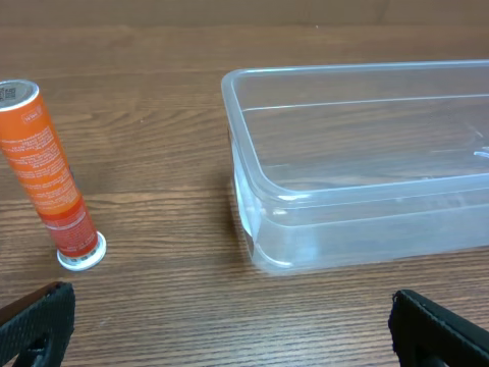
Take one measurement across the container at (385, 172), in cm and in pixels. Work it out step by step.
Physical size ≈ 15.2 cm
Edges: (388, 63), (397, 257)
Apparent size = √((397 - 388)² + (257 - 63)²) = 194 px
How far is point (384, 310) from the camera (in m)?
0.229
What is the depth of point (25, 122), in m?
0.152
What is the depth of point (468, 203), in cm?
20.6
